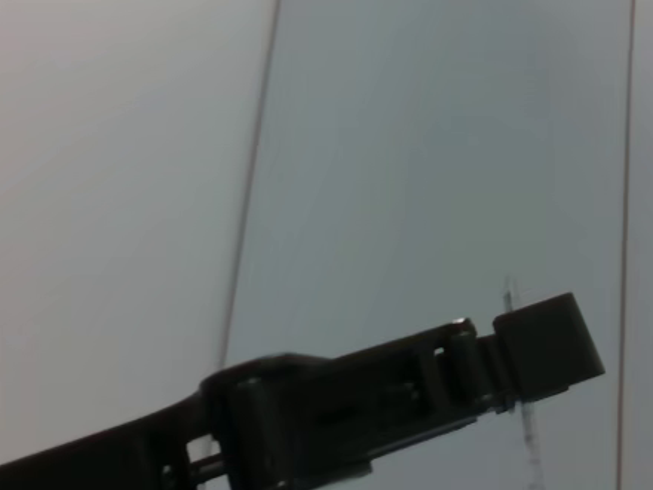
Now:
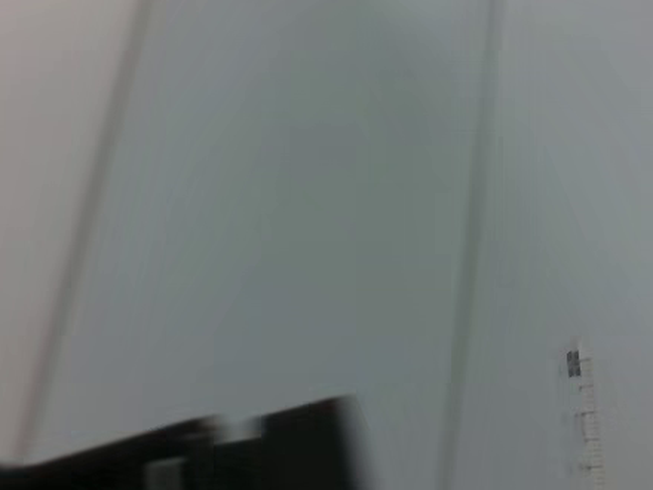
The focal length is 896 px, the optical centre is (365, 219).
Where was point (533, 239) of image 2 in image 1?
out of view
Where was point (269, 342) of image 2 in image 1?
[442, 304]
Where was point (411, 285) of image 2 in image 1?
[582, 241]
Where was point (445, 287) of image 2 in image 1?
[618, 241]
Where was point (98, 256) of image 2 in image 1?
[274, 231]
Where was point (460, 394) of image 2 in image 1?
[641, 346]
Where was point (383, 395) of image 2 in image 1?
hidden
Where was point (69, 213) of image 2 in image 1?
[244, 193]
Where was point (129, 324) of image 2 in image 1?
[308, 294]
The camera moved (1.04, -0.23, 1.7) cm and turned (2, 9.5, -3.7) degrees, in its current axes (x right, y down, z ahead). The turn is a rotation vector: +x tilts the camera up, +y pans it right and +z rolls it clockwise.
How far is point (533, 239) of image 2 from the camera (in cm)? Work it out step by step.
Match in image 1: out of view, so can't triangulate
Depth by eye: about 53.5 cm
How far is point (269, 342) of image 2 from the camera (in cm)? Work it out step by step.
Match in image 1: (442, 304)
Lens distortion: small
Corrected for the turn = (442, 304) rotated by (-2, -9.5, 3.7) degrees = (286, 336)
Shift in x = 286 - 269 = 17 px
Pixels from centre = 286 - 365 = -79 px
Depth = (focal length * move right - pixels from centre * move ahead) / shift = (896 * 1.04 - (-79) * 1.7) / 17 = (931.84 - (-134.3)) / 17 = 1066.14 / 17 = 62.7 cm
